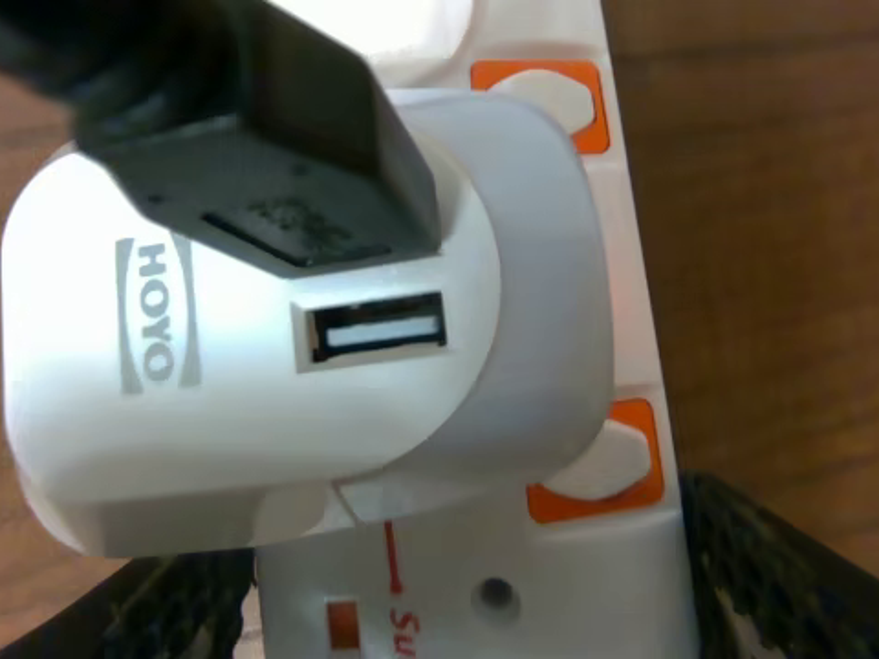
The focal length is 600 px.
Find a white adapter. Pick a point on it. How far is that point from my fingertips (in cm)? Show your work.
Where the fingertips would meet: pixel (434, 544), depth: about 9.5 cm
White adapter: pixel (251, 409), depth: about 6.0 cm
Forward = object depth - fingertip depth = 6.0 - 9.5 = -3.5 cm
Right of the fingertips: about -1.8 cm
Down from the fingertips: about -2.6 cm
Total distance = sqrt(forward^2 + right^2 + down^2) = sqrt((-3.5)^2 + (-1.8)^2 + (-2.6)^2) = 4.7 cm
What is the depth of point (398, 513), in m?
0.063
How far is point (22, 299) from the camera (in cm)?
6.5
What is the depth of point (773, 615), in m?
0.064
